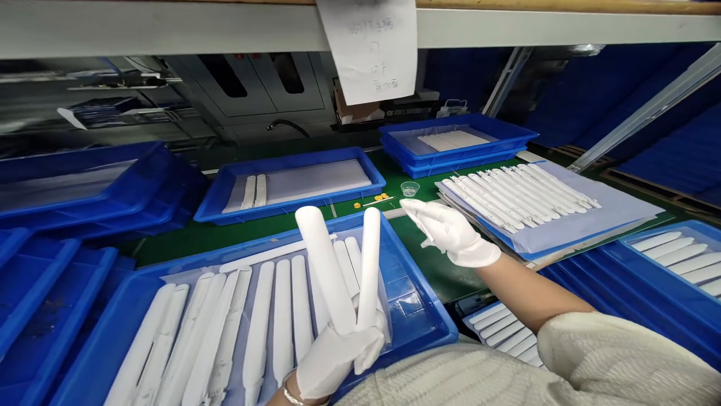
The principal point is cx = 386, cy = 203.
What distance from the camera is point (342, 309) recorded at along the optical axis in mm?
226

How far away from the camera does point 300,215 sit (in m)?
0.206

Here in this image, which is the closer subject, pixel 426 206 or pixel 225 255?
pixel 426 206

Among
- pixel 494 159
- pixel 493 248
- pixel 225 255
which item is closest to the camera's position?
pixel 493 248

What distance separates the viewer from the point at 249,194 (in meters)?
0.628

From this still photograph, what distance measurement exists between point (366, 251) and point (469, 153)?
25.59 inches

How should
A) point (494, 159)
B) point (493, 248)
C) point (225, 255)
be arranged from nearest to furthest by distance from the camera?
point (493, 248)
point (225, 255)
point (494, 159)

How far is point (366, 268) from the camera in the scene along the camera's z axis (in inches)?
9.58

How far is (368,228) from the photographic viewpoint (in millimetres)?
255

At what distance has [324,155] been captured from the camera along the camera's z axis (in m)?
0.834

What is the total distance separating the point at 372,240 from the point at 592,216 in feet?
2.030

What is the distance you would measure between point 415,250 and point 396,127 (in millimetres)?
759

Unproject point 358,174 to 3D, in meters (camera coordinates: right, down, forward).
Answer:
(-0.115, -0.159, 0.728)

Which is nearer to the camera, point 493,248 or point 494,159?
point 493,248

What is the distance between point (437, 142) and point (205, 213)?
942mm

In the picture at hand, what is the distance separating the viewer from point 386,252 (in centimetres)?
42.5

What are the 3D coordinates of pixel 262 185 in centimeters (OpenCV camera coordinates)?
(-47.2, -9.0, 66.6)

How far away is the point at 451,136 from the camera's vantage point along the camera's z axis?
866 millimetres

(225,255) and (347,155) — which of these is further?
(347,155)

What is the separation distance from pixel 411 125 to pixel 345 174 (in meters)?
0.490

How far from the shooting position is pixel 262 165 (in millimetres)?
760

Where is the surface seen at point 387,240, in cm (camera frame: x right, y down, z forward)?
(0.2, 12.0, 42.7)

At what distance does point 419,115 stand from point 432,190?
104.2 centimetres
